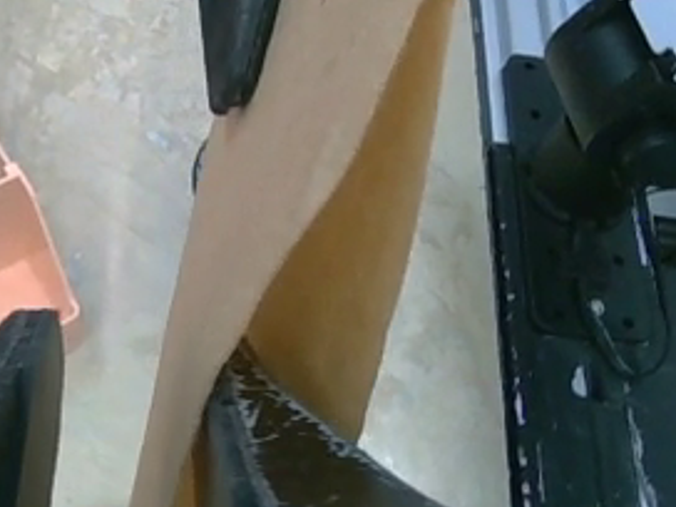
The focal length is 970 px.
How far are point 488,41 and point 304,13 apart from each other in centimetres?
55.8

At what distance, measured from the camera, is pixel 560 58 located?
1.762 ft

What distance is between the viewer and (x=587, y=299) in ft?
1.93

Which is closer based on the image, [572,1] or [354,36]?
[354,36]

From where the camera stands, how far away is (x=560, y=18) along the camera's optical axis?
707mm

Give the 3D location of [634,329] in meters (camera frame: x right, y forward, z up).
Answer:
(0.164, 0.587, -0.041)

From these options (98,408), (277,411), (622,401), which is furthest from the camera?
(622,401)

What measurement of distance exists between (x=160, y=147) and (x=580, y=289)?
0.850ft

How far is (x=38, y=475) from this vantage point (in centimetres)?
12.1

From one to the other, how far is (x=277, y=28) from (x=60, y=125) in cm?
44.9

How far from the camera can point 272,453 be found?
0.296 feet

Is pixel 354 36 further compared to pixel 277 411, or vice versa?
pixel 354 36

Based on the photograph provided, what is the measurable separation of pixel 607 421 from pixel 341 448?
19.48 inches

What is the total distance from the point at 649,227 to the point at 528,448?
16.7 centimetres

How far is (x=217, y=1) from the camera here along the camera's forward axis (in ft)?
0.54

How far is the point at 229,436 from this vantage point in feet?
0.31

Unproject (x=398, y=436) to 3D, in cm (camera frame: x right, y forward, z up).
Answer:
(3.0, 53.5, -9.6)

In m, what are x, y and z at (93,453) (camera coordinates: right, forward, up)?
(-0.124, 0.486, -0.102)

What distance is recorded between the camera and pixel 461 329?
57.5cm

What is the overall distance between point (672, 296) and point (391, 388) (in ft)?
0.60

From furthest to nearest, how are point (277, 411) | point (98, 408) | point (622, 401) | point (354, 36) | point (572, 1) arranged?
point (572, 1) → point (622, 401) → point (98, 408) → point (354, 36) → point (277, 411)

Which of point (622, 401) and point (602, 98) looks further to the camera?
point (622, 401)

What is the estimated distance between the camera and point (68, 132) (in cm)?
57.1
